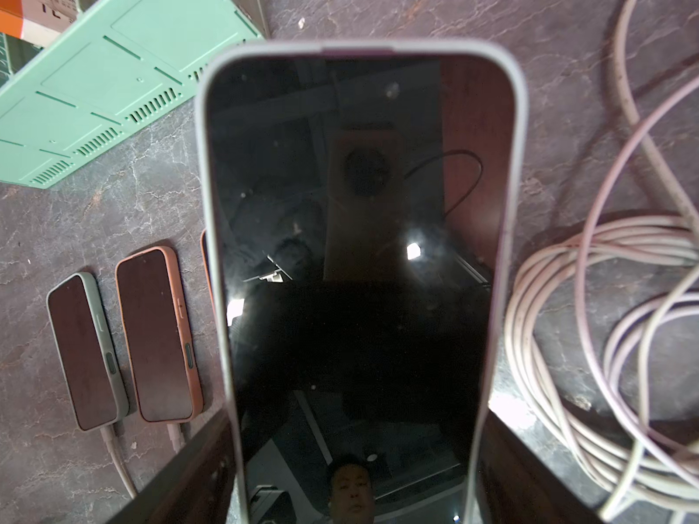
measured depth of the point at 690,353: 6.1 inches
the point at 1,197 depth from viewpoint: 15.1 inches
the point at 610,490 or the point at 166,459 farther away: the point at 166,459
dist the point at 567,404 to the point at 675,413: 1.9 inches
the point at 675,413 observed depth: 6.2 inches
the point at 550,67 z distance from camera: 6.9 inches
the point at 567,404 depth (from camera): 6.9 inches
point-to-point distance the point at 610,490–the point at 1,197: 26.2 inches
